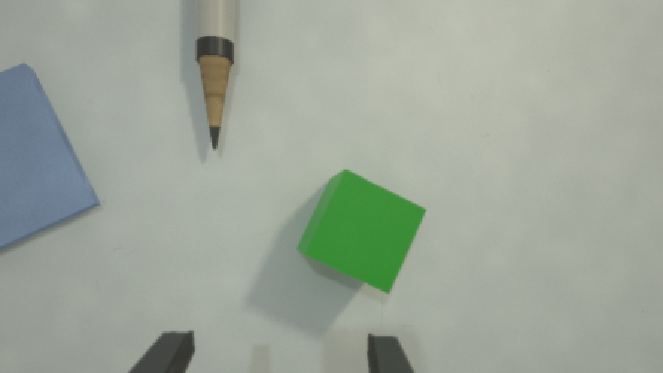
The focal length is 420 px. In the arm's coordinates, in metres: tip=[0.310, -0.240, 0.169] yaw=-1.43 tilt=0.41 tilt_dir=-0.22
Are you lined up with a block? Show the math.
Block: pixel (361, 230)
Where the gripper would land: (271, 286)
Offset right in the image ≈ 0.032 m
Offset up in the image ≈ 0.026 m
Image right, in the arm's axes = (cos(yaw), sin(yaw)) = (cos(-1.43), sin(-1.43)) = (0.140, -0.990)
Image up, in the arm's axes = (-sin(yaw), cos(yaw)) = (0.990, 0.140)
Move = offset right × image right + offset up × image up = 0.032 × (0.140, -0.990) + 0.026 × (0.990, 0.140) = (0.030, -0.028) m
Target = tip + move = (0.310, -0.240) + (0.030, -0.028) = (0.340, -0.268) m
Length of the move = √(0.030² + (-0.028)²) = 0.041 m
Lined up (within 0.02 m)? 0.041 ≥ 0.02, so no
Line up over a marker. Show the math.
Marker: pixel (215, 9)
Where the gripper would land: (271, 286)
Offset right in the image ≈ -0.026 m
Offset up in the image ≈ 0.115 m
Image right, in the arm's axes = (cos(yaw), sin(yaw)) = (cos(-1.43), sin(-1.43)) = (0.140, -0.990)
Image up, in the arm's axes = (-sin(yaw), cos(yaw)) = (0.990, 0.140)
Move = offset right × image right + offset up × image up = -0.026 × (0.140, -0.990) + 0.115 × (0.990, 0.140) = (0.110, 0.042) m
Target = tip + move = (0.310, -0.240) + (0.110, 0.042) = (0.420, -0.198) m
Length of the move = √(0.110² + 0.042²) = 0.118 m
Lined up before the move (within 0.02 m)? 0.118 ≥ 0.02, so no
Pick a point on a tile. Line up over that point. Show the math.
Tile: pixel (6, 167)
Where the gripper would land: (271, 286)
Offset right in the image ≈ -0.104 m
Offset up in the image ≈ 0.047 m
Image right, in the arm's axes = (cos(yaw), sin(yaw)) = (cos(-1.43), sin(-1.43)) = (0.140, -0.990)
Image up, in the arm's axes = (-sin(yaw), cos(yaw)) = (0.990, 0.140)
Move = offset right × image right + offset up × image up = -0.104 × (0.140, -0.990) + 0.047 × (0.990, 0.140) = (0.032, 0.110) m
Target = tip + move = (0.310, -0.240) + (0.032, 0.110) = (0.342, -0.130) m
Length of the move = √(0.032² + 0.110²) = 0.115 m
Lined up before the move (within 0.02 m)? 0.115 ≥ 0.02, so no
